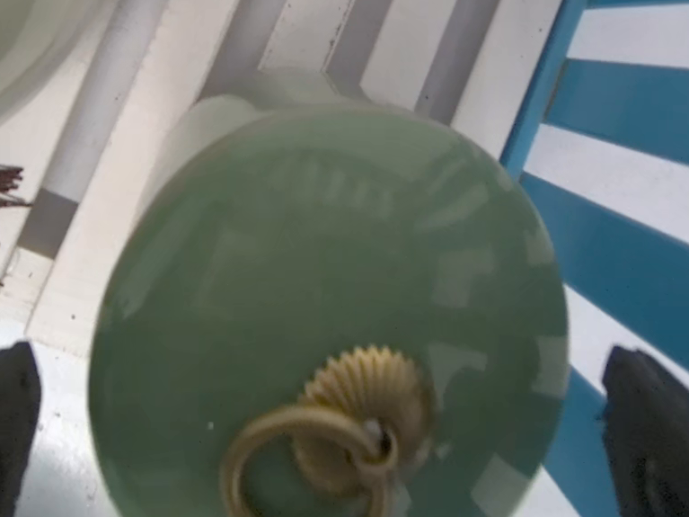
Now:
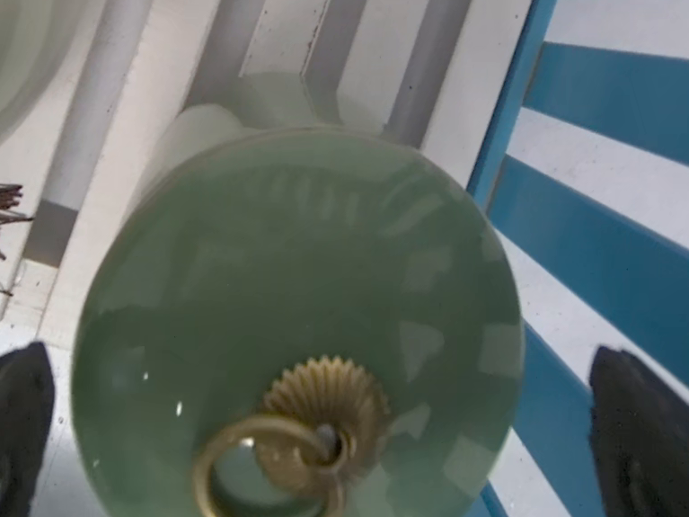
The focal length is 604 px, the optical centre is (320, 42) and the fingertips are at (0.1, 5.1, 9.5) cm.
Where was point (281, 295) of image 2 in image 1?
[320, 279]
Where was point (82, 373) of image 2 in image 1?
[101, 356]
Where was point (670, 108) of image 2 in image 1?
out of view
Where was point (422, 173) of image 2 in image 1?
[469, 158]
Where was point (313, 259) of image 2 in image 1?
[353, 243]
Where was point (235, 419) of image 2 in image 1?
[274, 409]
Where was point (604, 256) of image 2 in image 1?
[638, 272]
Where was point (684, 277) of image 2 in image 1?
out of view
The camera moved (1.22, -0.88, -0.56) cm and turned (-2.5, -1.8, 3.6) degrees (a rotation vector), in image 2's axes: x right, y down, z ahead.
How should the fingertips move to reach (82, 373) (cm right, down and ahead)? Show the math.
Same point in image 1: (101, 356)
Lens distortion: small
Without the rotation = (101, 356) rotated by (2.5, 1.8, -3.6) degrees = (145, 332)
Disparity in x = 145 − 82 = 63 px
Pixels from centre = 145 − 320 = -175 px
Depth = (focal length × move right − pixels from centre × move ahead) / disparity = (604 × 1.22 − (-175) × (-0.56)) / 63 = (736.88 − 98) / 63 = 638.88 / 63 = 10.1 cm
Right of the camera ≈ -4.0 cm
Down from the camera ≈ 5.2 cm
From the fingertips = (right, down, depth) − fingertips = (-4.0, 5.2, 10.1) − (0.1, 5.1, 9.5) = (-4.1, 0.1, 0.6) cm
Would closing now pinch that exact spot? maybe
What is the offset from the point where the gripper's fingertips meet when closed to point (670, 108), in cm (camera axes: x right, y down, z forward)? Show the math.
Same point in image 1: out of view, so can't triangulate
Estimated depth ≈ 13.5 cm
Right of the camera = (x − centre x) × depth / focal length = (670 − 320) × 13.5 / 604 = 7.8 cm
Down from the camera = (y − centre y) × depth / focal length = (108 − 42) × 13.5 / 604 = 1.5 cm
From the fingertips = (right, down, depth) − fingertips = (7.8, 1.5, 13.5) − (0.1, 5.1, 9.5) = (7.7, -3.6, 4.0) cm
Would closing now pinch that exact spot? no
